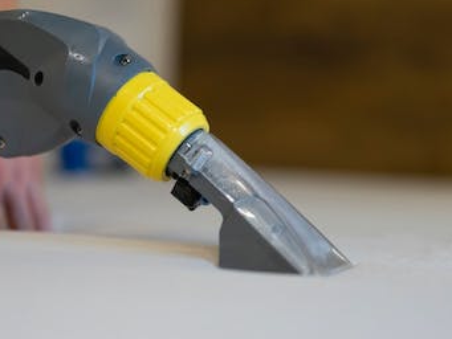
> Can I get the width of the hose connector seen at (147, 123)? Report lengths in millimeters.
60 mm
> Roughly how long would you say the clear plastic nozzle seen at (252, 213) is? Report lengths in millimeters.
126 mm
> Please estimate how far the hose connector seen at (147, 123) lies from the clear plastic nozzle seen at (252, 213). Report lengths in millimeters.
94 mm
